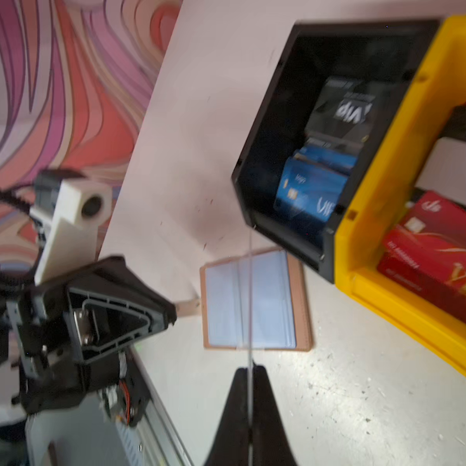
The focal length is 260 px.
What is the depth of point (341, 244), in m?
0.182
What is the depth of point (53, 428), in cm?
64.3
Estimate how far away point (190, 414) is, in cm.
36.1
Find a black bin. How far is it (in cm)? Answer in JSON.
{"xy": [371, 51], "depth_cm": 20.1}
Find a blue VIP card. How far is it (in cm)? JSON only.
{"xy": [311, 186], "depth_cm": 26.5}
